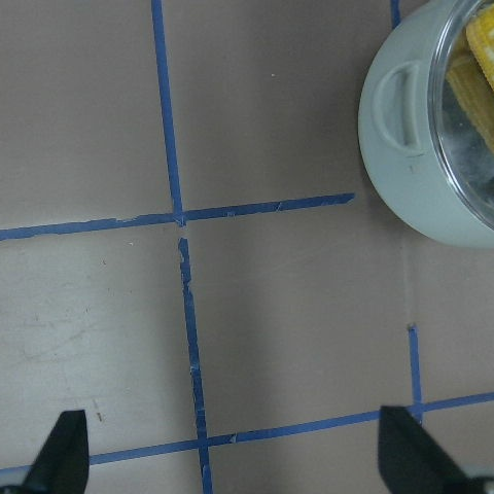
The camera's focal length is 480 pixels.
Input: How far does the corn at pixel [492, 31] sit from the gripper fingertips?
Output: Distance is 16.8 inches.
Input: How far does the lid sit from the gripper fingertips?
Output: Distance is 17.1 inches.
